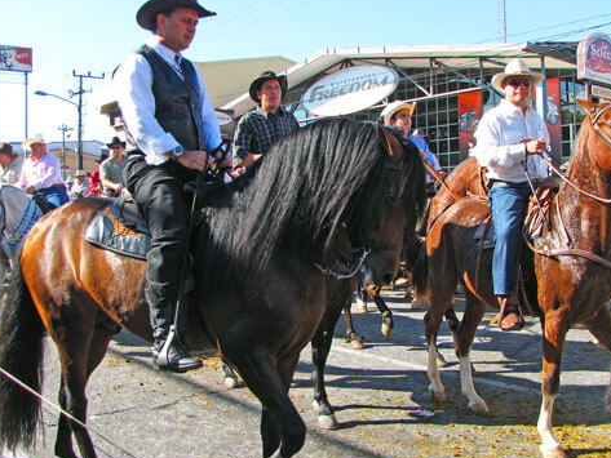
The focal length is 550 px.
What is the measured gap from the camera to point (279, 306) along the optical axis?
282 centimetres

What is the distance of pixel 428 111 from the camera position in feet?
63.3

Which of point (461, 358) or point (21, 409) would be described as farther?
point (461, 358)

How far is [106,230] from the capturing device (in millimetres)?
3457

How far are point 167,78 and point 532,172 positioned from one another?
333 cm

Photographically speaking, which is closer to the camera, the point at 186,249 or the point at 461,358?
the point at 186,249

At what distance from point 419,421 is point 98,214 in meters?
3.04

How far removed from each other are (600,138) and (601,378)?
9.20 ft

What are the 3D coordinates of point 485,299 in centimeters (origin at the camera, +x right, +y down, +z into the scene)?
(157, 62, 479)

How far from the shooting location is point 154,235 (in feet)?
9.88

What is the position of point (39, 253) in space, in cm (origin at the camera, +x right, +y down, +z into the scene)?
(-185, 17, 382)

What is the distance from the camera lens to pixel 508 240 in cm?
435

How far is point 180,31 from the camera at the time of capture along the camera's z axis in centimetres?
332

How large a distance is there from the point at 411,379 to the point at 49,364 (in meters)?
4.19

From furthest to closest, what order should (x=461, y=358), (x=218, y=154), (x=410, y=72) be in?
1. (x=410, y=72)
2. (x=461, y=358)
3. (x=218, y=154)

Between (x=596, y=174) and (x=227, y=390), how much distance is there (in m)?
3.86

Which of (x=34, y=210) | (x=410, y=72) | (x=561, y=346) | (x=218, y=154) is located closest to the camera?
(x=218, y=154)

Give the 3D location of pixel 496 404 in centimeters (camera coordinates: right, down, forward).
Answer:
(172, 158, 497)

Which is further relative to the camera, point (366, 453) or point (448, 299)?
point (448, 299)

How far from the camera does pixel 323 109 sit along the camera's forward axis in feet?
50.9

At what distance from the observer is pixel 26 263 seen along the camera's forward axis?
3.92 metres

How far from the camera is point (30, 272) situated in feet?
12.7

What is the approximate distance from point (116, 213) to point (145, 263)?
0.45m
